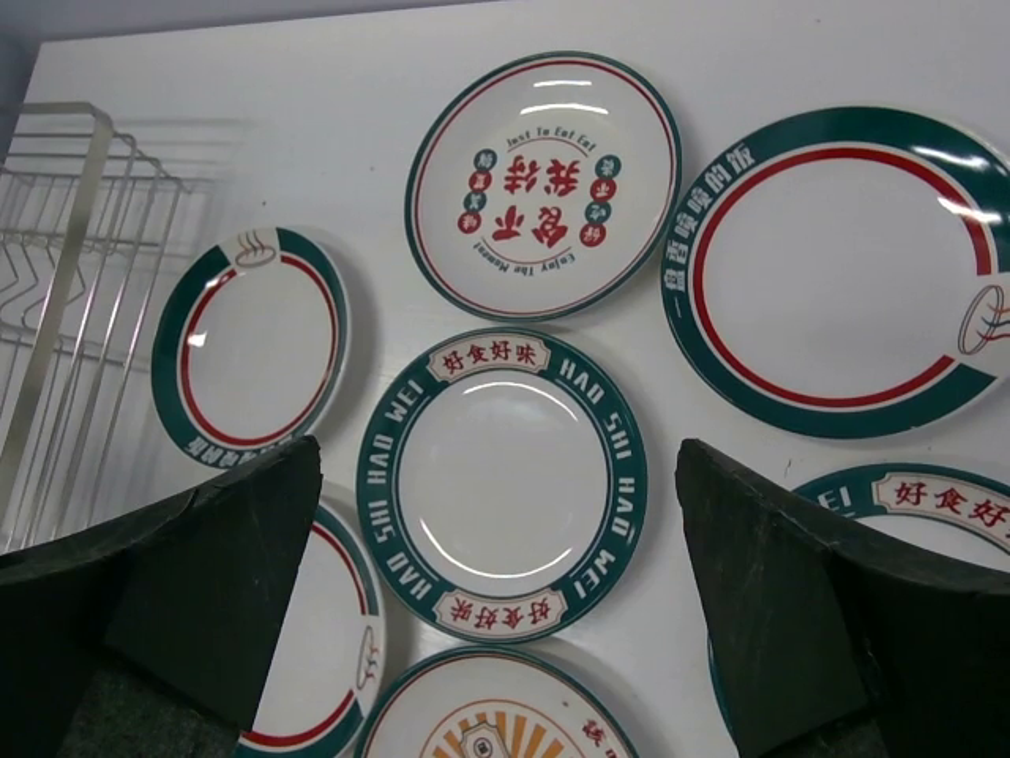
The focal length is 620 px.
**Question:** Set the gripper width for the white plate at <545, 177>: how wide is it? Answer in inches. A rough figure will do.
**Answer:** 8 in.

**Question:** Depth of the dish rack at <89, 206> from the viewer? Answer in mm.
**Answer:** 462 mm.

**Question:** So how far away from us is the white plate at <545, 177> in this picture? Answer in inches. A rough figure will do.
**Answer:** 18 in.

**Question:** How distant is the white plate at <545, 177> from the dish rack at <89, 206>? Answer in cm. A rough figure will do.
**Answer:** 34 cm.

